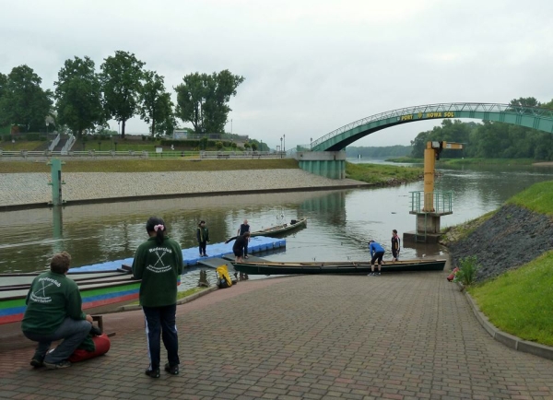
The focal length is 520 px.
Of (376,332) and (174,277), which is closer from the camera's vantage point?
(174,277)

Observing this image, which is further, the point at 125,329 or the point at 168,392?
the point at 125,329

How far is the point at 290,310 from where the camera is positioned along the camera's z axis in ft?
36.2

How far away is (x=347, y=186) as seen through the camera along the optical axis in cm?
7356

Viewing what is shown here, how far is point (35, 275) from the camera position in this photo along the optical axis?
10.9 meters

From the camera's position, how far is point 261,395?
19.1 ft

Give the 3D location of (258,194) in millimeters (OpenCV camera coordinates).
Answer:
(-2114, -596, 60875)

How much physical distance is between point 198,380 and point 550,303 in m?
6.27

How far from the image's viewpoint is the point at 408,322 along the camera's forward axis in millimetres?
10047

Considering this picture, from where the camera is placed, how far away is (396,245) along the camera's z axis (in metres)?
22.8

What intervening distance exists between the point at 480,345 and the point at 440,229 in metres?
24.5

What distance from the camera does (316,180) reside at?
74062 mm

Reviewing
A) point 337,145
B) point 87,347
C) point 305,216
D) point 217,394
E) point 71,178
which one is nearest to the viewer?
point 217,394

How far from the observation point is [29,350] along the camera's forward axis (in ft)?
24.7

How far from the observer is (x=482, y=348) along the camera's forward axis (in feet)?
26.8

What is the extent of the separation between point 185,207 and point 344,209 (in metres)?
14.3

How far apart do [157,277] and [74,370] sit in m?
1.60

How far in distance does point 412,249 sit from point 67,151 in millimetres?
47449

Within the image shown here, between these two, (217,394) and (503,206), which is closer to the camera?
(217,394)

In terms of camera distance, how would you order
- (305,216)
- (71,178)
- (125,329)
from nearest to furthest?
(125,329) → (305,216) → (71,178)

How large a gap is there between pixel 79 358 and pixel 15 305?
197cm

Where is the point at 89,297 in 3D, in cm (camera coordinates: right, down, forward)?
(-368, 192, 1021)

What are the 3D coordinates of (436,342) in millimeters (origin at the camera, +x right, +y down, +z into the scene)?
(2636, 2347, 8531)
